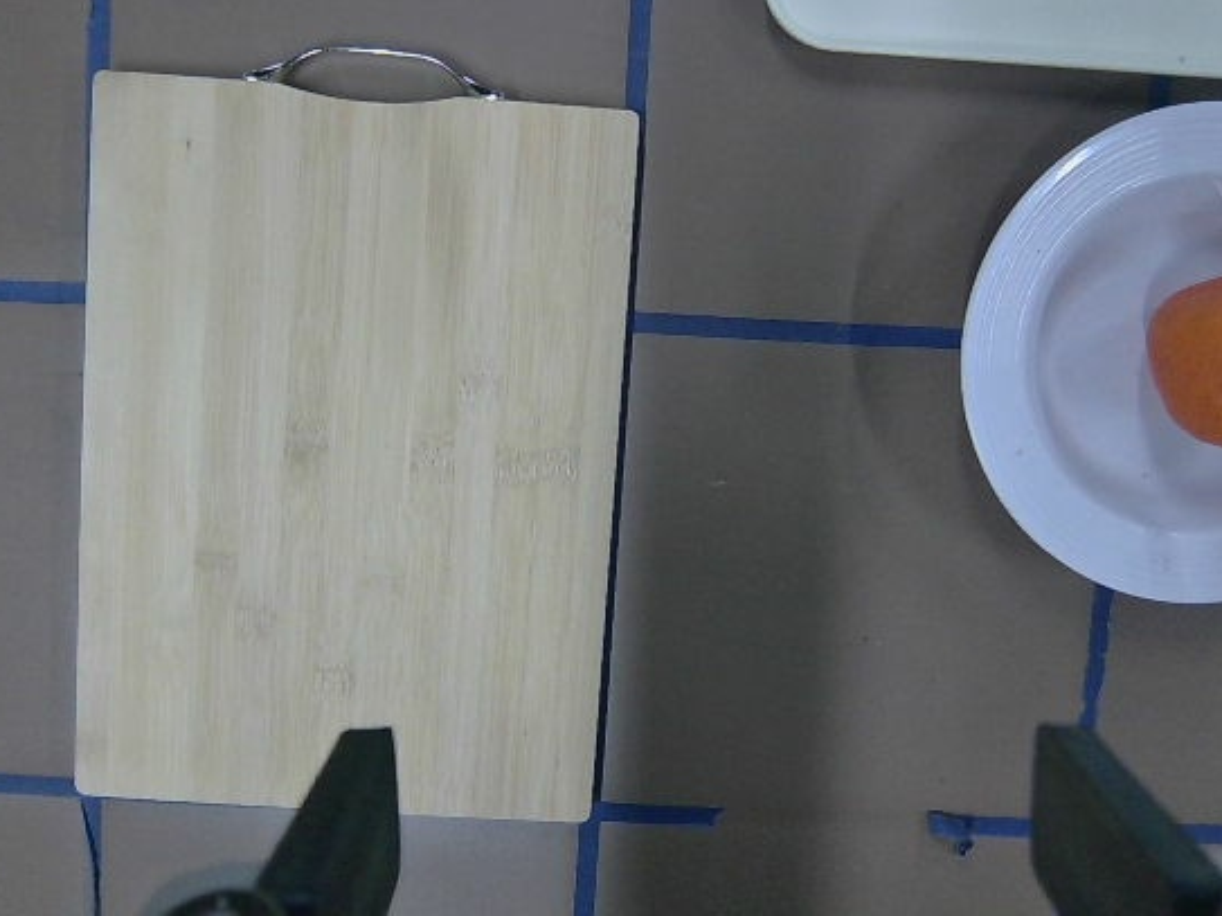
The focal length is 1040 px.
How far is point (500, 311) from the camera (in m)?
0.466
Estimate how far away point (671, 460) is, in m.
0.488
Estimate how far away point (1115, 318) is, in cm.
48.2
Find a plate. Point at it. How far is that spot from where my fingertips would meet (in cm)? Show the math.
Where the fingertips would meet: at (705, 753), depth ≈ 16.0 cm
Plate: at (1207, 190), depth ≈ 46.2 cm
Forward = object depth − fingertip depth = 46.2 − 16.0 = 30.2 cm
Right of the fingertips ≈ 24.6 cm
Down from the fingertips ≈ -14.0 cm
Total distance = √(forward² + right² + down²) = √(30.2² + 24.6² + (-14.0)²) = 41.4 cm
